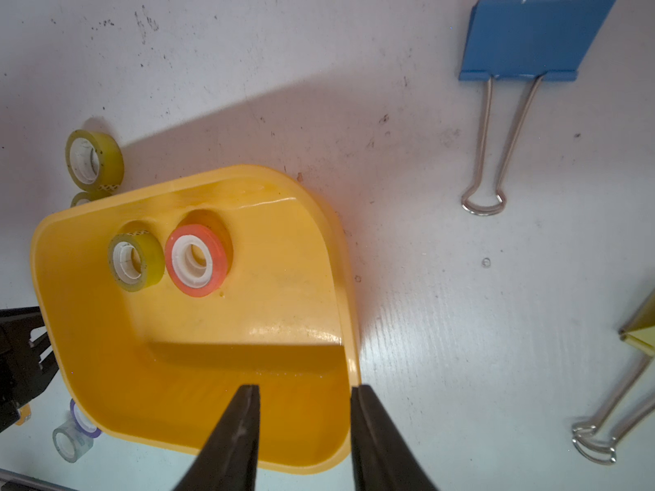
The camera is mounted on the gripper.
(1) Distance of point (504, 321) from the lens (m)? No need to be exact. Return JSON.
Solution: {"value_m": 0.18}
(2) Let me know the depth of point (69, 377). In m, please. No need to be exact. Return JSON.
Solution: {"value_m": 0.21}
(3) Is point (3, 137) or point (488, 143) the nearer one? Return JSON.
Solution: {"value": "point (488, 143)"}
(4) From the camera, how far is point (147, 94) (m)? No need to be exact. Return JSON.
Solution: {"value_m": 0.22}
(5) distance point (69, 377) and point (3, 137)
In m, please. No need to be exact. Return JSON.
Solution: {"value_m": 0.26}
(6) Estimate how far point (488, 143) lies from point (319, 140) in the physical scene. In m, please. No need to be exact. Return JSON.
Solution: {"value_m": 0.10}
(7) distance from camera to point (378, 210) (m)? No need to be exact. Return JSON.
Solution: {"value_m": 0.18}
